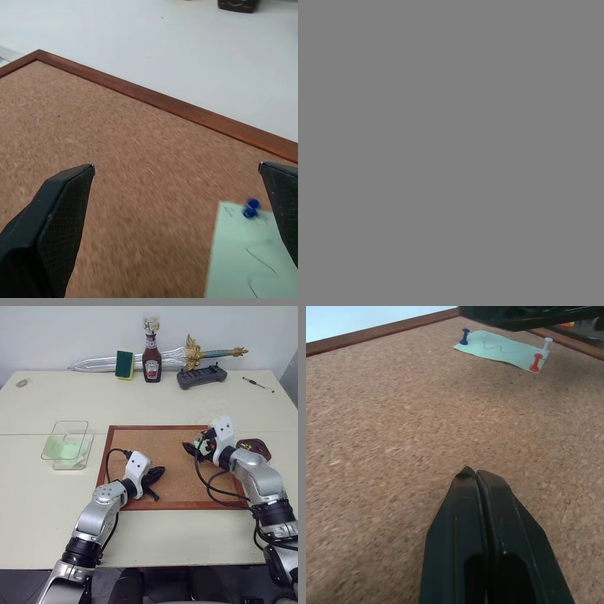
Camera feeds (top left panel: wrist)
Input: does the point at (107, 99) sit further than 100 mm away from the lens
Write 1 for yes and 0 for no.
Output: 1
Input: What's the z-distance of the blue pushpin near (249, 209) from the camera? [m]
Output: 0.138
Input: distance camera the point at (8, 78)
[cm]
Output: 26.7
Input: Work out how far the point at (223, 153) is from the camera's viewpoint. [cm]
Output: 17.2
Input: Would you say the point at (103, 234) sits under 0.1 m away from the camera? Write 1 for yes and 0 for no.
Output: 0
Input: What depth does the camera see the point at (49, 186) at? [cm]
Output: 7.5
